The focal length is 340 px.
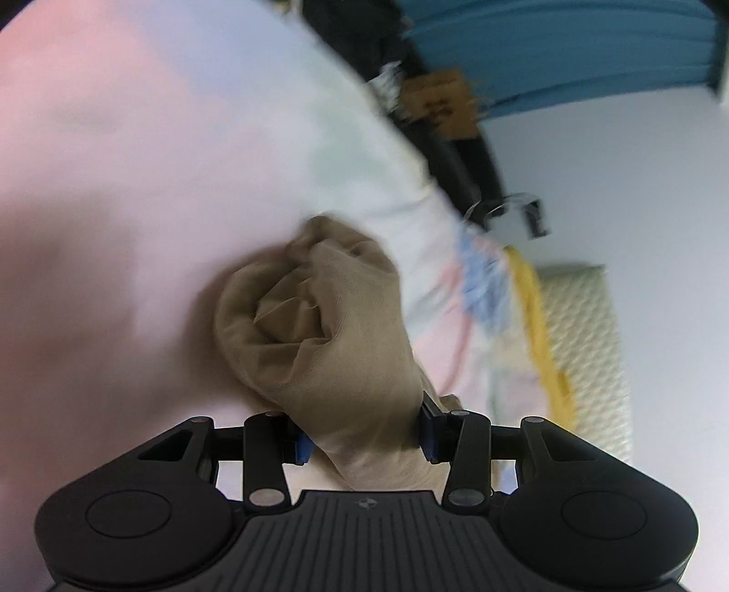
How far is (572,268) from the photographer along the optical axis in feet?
4.094

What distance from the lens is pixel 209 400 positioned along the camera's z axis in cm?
14.8

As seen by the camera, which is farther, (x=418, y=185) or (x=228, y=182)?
(x=418, y=185)

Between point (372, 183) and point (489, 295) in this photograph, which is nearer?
point (372, 183)

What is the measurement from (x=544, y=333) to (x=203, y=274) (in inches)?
46.00

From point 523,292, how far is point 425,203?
0.736 m

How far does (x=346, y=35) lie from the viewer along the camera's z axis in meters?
0.646

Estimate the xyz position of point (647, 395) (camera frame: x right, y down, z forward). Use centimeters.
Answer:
(112.0, 31.5, 99.7)

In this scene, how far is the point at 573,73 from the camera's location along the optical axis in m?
1.120

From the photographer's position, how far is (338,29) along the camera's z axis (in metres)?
0.622

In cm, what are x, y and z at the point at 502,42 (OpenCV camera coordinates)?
(58.5, -119.8, 103.3)

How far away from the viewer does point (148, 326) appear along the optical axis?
0.414 ft

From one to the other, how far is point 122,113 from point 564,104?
76.69 inches

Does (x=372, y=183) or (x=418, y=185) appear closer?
(x=372, y=183)

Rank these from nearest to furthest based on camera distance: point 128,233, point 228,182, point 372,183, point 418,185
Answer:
point 128,233 → point 228,182 → point 372,183 → point 418,185

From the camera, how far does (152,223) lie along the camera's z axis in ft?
0.434

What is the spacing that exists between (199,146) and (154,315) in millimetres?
99

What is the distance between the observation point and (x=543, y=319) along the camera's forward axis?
3.611 ft

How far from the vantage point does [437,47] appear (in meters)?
1.092

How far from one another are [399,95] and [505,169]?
0.634 m

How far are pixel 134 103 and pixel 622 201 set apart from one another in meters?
1.664

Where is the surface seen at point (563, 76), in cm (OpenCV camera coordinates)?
(96.9, -119.4, 115.5)

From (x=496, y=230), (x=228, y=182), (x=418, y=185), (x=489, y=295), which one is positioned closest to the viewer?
(x=228, y=182)
